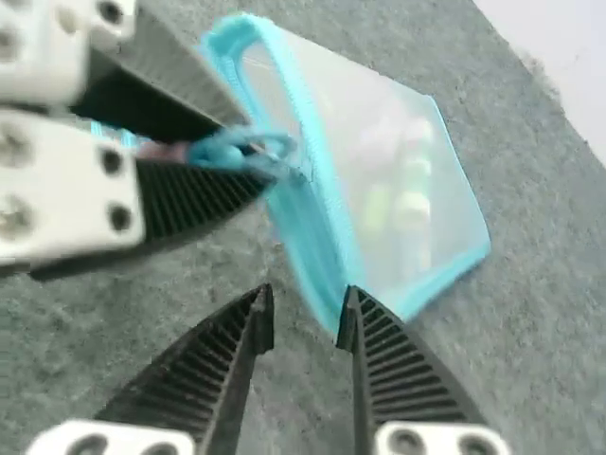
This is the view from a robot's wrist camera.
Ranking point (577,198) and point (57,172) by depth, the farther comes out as point (577,198).
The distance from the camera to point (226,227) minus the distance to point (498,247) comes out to -6 centimeters.
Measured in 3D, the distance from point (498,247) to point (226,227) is 19 centimeters.
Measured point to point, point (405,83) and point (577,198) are 17 centimeters apart.
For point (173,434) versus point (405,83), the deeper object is point (405,83).
